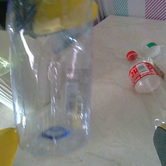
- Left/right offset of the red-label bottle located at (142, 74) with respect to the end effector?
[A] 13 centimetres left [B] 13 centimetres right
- [B] 13 centimetres right
